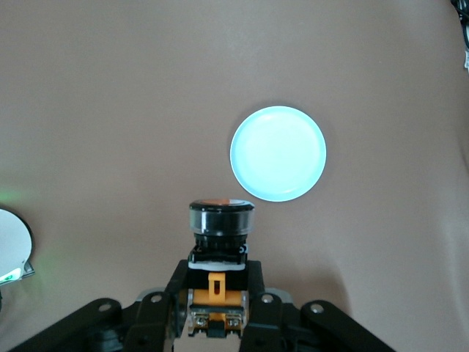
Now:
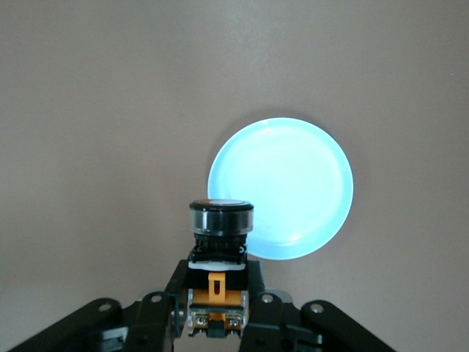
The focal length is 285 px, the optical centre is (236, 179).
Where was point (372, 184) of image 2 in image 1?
[341, 145]
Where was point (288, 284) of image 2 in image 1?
[292, 222]
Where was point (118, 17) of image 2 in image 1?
[158, 55]
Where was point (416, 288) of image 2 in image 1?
[382, 214]
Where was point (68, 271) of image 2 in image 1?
[140, 231]
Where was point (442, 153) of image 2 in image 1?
[386, 118]
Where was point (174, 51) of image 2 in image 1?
[197, 72]
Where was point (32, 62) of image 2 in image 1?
[105, 92]
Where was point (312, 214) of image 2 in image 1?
[302, 170]
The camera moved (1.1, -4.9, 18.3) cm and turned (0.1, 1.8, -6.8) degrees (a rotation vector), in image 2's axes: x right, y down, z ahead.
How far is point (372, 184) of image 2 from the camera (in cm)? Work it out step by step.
Same point in image 1: (341, 145)
Lens distortion: small
Without the rotation = (341, 145) rotated by (-0.1, -1.8, 6.8) degrees = (334, 158)
Disparity in x = 334 − 372 = -38 px
Pixels from centre = 334 − 236 = 98 px
Depth = (focal length × move right − pixels from centre × move ahead) / disparity = (285 × 1.1 − 98 × 18.3) / (-38) = (313.5 − 1793.4) / (-38) = -1479.9 / (-38) = 38.9 cm
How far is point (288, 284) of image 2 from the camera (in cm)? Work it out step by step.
Same point in image 1: (292, 222)
Lens distortion: small
Without the rotation = (292, 222) rotated by (-0.1, -1.8, 6.8) degrees = (277, 228)
Disparity in y = 228 − 284 = -56 px
Pixels from centre = 228 − 179 = 49 px
Depth = (focal length × move down − pixels from centre × move ahead) / disparity = (285 × (-4.9) − 49 × 18.3) / (-56) = (-1396.5 − 896.7) / (-56) = -2293.2 / (-56) = 40.9 cm
